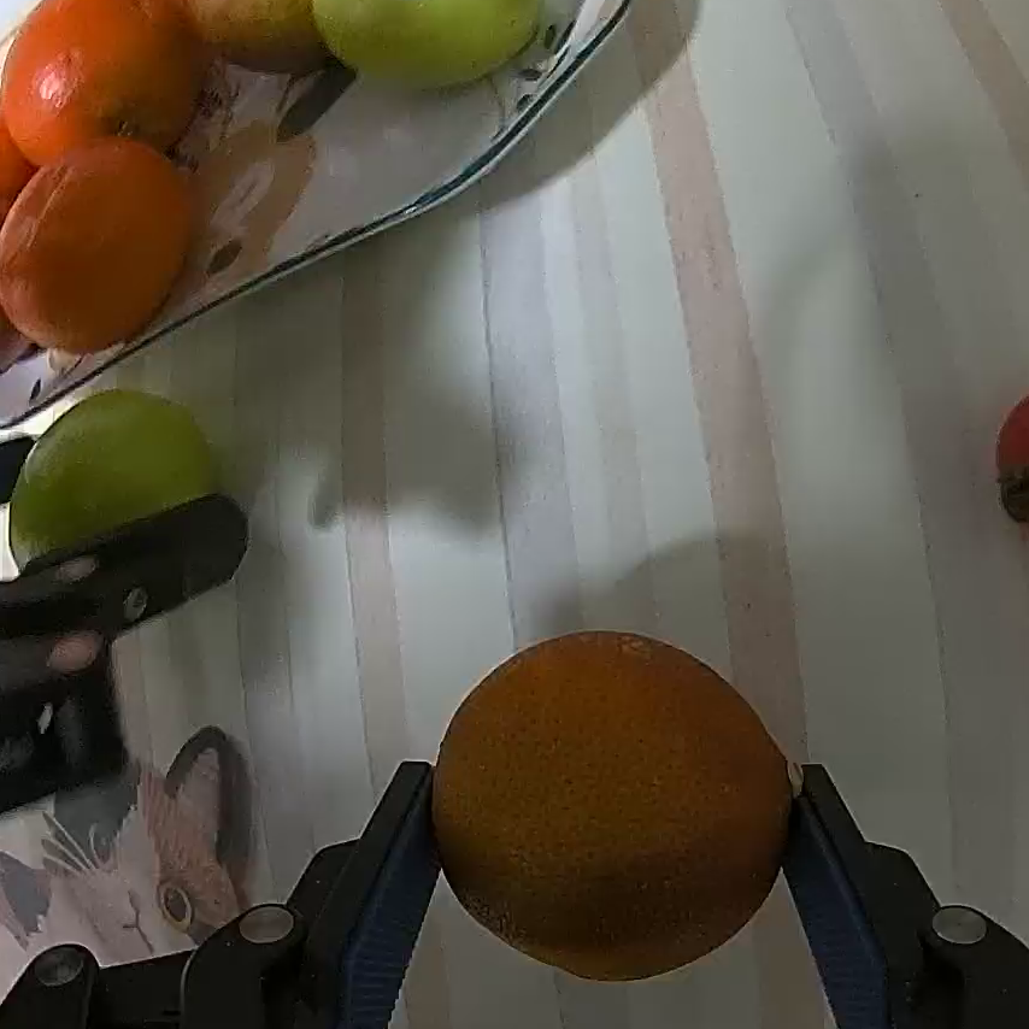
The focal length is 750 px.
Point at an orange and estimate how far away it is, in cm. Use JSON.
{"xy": [610, 804], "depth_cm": 8.9}
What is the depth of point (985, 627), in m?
0.130
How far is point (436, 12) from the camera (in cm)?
11.9
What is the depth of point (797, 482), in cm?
14.2
